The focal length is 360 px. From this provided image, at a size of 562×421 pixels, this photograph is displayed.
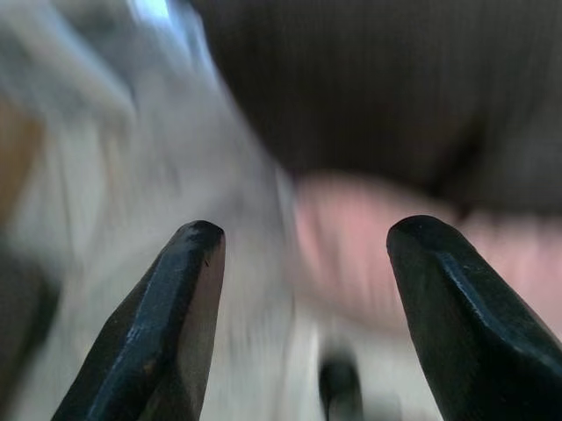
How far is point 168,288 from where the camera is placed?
65 millimetres

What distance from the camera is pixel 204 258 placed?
0.07 metres

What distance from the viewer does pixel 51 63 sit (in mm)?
745

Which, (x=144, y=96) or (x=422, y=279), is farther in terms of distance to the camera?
(x=144, y=96)

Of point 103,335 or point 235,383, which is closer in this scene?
point 103,335

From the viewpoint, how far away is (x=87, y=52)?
0.77 metres

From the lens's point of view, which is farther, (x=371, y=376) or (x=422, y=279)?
(x=371, y=376)

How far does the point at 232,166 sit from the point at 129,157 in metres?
0.25

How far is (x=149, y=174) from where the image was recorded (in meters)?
0.83

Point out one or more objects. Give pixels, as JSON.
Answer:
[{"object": "pink pillow", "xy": [383, 255]}]

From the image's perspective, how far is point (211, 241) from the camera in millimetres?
85

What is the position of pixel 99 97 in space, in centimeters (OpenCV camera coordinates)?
(-41.9, -25.0, 82.0)

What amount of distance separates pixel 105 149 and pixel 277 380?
65.1 centimetres

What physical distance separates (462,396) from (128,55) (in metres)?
0.99

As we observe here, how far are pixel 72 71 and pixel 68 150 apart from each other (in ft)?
0.64

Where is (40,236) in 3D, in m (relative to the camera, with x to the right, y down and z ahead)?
(-0.562, 0.071, 0.829)

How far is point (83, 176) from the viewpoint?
0.85m

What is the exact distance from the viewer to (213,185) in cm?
81.1
